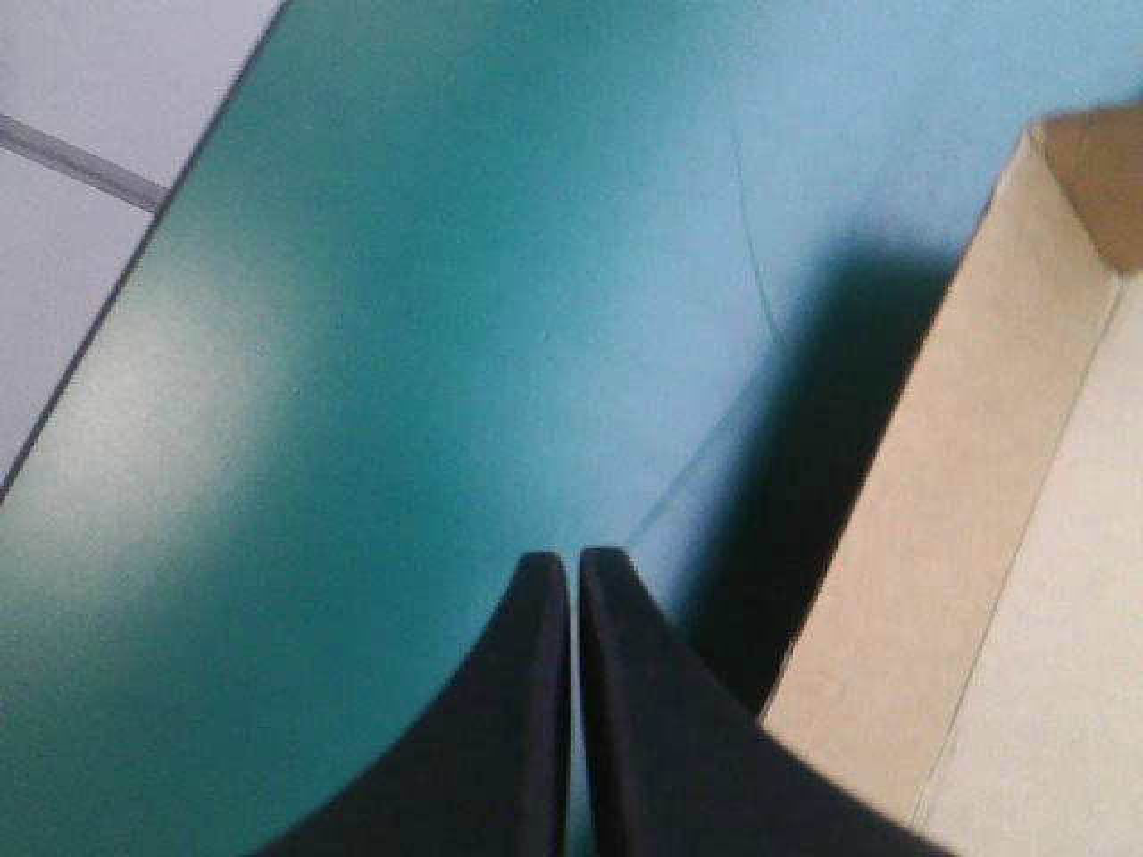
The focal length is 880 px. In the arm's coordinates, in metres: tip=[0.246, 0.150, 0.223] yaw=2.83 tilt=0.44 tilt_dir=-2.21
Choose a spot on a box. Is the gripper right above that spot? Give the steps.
Box: at (961, 682)
Going straight down, the gripper lands at: (493, 515)
Error right in the image ~ 0.152 m
Error up in the image ~ -0.059 m
Image right, in the arm's axes = (cos(yaw), sin(yaw)) = (cos(2.83), sin(2.83)) = (-0.952, 0.307)
Image up, in the arm's axes = (-sin(yaw), cos(yaw)) = (-0.307, -0.952)
Move = error right * image right + error up * image up = 0.152 * (-0.952, 0.307) + (-0.059) * (-0.307, -0.952) = (-0.127, 0.103) m
Goal = tip + move = (0.246, 0.150) + (-0.127, 0.103) = (0.119, 0.253) m
Length of the move = sqrt((-0.127)**2 + 0.103**2) = 0.164 m
Lined up (within 0.02 m)? 0.164 >= 0.02, so no
